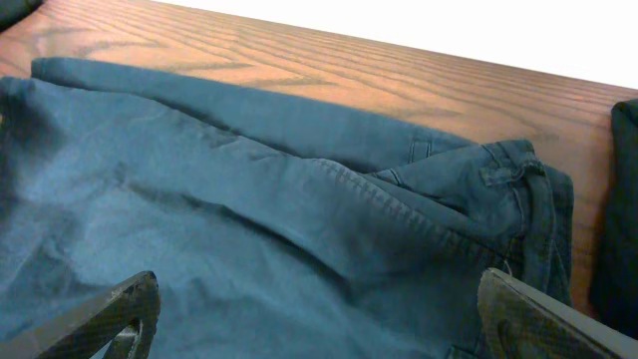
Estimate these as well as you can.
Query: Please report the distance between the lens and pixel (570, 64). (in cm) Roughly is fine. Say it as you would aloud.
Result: twenty-six centimetres
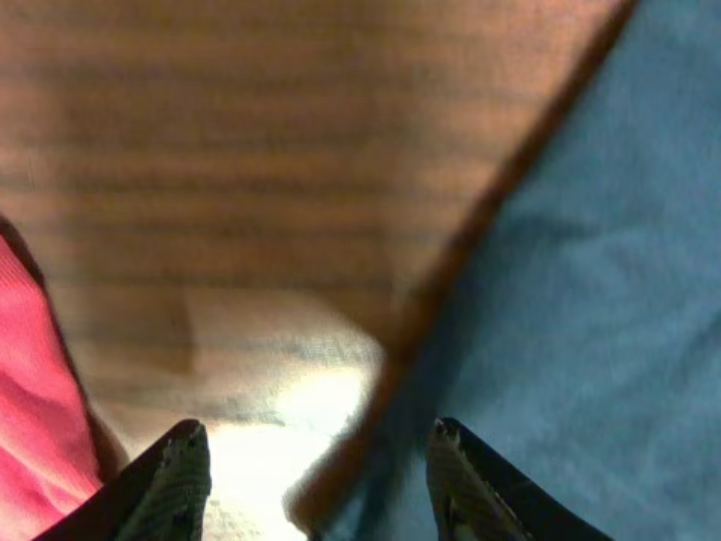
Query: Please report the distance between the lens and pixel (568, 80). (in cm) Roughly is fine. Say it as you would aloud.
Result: eleven centimetres
